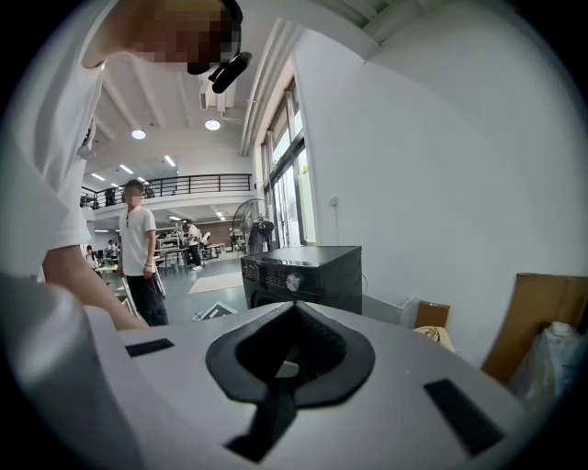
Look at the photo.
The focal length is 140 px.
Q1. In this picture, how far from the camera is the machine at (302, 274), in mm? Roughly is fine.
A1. Depth: 481 millimetres.

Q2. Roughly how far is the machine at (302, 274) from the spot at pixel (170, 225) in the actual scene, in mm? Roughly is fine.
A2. That's roughly 7059 millimetres.

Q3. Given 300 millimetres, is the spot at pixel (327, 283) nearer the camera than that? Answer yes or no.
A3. no

